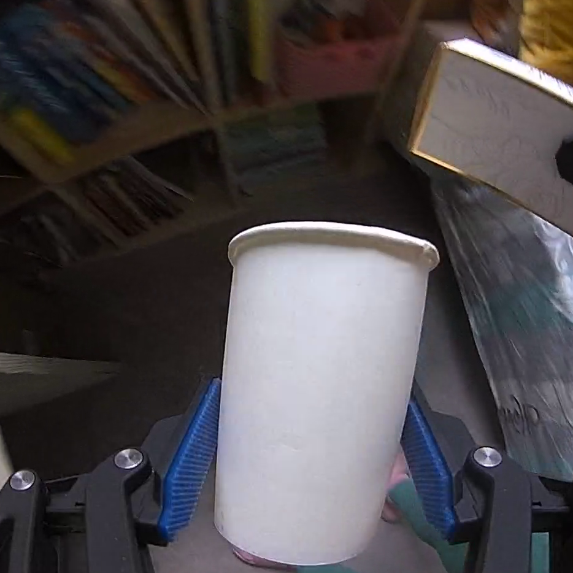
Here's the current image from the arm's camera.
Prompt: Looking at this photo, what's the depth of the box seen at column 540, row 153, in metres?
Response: I'd say 0.111m.

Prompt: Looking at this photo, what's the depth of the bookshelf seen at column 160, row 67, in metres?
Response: I'd say 0.404m.

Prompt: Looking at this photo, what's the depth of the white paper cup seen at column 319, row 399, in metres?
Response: I'd say 0.082m.

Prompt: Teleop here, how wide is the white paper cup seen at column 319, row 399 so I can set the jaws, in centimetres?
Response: About 4.9cm across.

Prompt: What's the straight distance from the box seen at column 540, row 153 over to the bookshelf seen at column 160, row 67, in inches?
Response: It comes to 18.8in.

